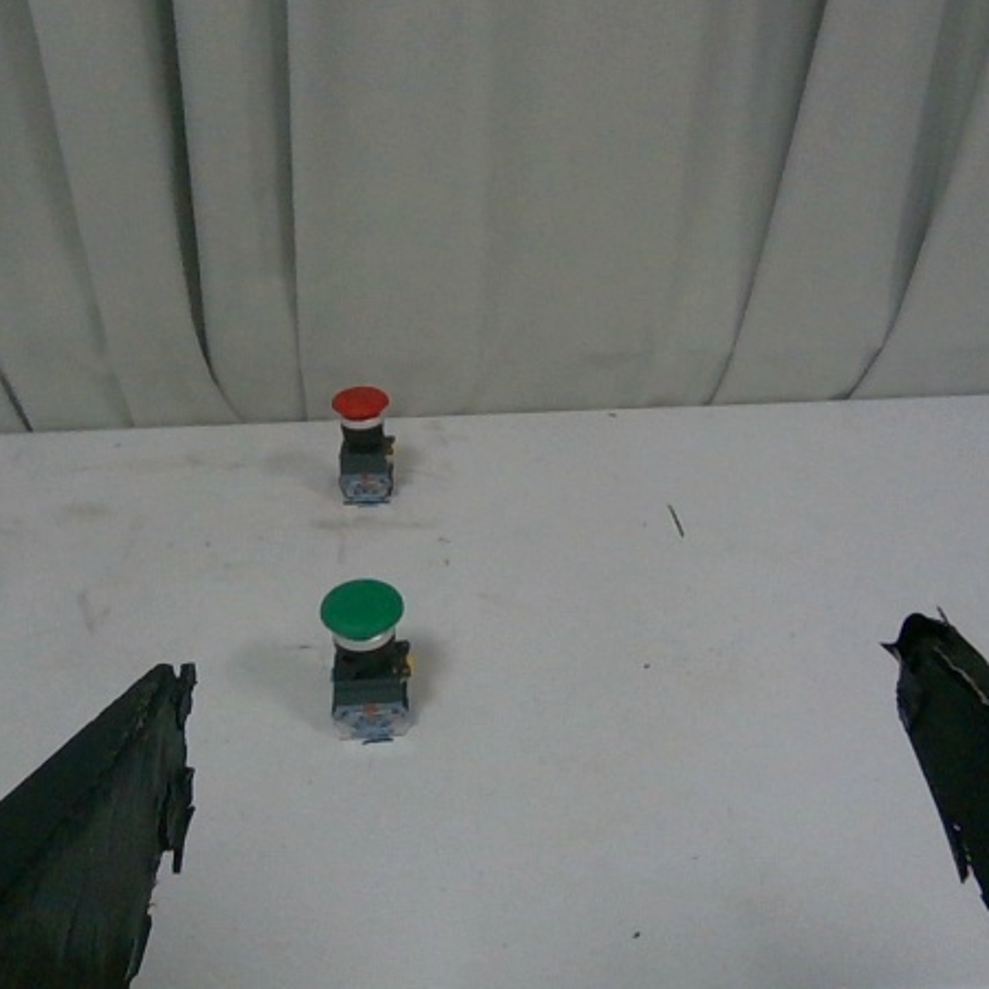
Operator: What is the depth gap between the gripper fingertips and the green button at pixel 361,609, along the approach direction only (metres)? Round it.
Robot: 0.24 m.
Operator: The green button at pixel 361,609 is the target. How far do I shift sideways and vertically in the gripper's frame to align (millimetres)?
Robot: 45 mm to the left, then 185 mm down.
